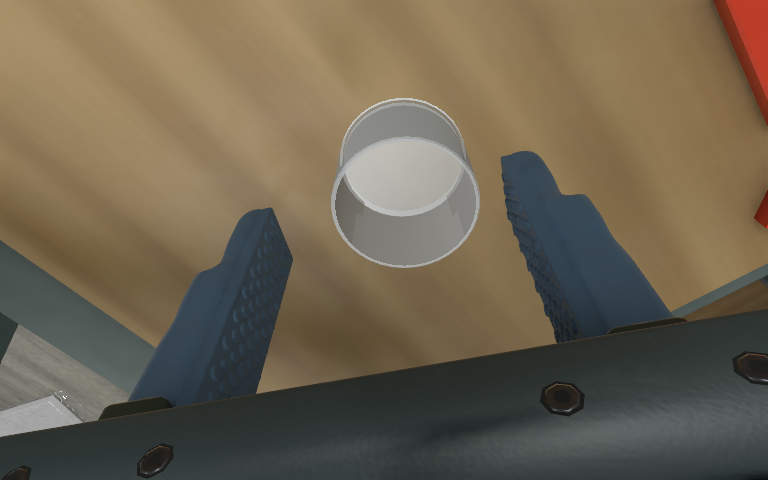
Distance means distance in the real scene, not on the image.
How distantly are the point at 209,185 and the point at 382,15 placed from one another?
4.10 inches

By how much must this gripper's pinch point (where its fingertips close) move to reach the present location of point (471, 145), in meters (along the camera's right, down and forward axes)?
(0.035, -0.031, 0.062)

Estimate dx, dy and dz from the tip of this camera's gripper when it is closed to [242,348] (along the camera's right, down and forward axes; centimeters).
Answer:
(-3.3, 3.3, -4.0)

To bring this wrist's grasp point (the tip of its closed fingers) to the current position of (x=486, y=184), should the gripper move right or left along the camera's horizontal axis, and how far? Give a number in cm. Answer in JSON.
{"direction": "right", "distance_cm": 4.3}

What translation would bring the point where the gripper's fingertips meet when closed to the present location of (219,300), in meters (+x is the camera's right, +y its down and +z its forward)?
(-0.039, 0.023, -0.038)

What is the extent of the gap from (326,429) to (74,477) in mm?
34

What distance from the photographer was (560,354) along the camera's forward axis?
6.3 centimetres

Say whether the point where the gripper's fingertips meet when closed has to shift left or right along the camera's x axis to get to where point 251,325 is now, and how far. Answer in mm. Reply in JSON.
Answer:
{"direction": "left", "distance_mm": 33}

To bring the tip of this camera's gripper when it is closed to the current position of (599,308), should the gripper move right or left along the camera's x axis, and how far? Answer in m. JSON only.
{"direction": "right", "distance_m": 0.034}

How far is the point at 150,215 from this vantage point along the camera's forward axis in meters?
0.234

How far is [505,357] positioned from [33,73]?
0.722 feet

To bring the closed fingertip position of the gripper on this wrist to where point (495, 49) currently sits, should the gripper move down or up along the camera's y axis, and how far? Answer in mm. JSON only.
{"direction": "up", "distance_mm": 64}

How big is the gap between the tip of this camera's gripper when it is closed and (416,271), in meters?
0.102

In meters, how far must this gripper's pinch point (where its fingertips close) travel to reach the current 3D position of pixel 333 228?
0.089

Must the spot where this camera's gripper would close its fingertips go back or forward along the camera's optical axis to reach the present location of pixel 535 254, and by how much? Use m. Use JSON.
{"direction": "back", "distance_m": 0.039}

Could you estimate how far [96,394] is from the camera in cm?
155.3

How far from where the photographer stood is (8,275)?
26.4 centimetres

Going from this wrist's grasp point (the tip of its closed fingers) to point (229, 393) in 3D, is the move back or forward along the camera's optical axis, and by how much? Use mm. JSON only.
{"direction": "back", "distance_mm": 49}

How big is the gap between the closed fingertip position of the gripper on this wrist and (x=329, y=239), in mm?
93

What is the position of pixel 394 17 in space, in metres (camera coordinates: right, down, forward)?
(0.004, -0.082, 0.188)
